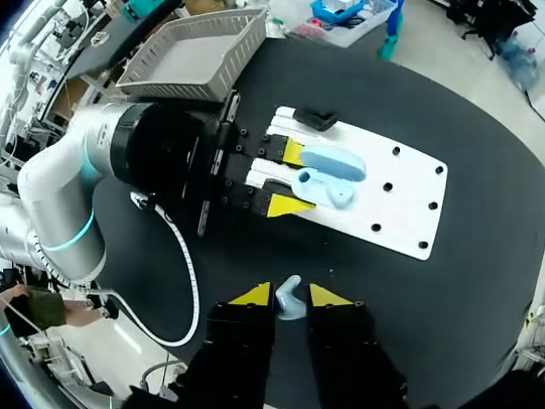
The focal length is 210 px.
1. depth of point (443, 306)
228 mm
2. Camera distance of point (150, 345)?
568 mm
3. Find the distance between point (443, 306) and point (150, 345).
887 mm
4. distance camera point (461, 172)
252 mm
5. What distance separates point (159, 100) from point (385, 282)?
590 mm
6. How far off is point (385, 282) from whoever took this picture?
260 mm
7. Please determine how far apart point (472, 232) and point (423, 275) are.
123 mm
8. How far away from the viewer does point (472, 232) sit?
233 mm
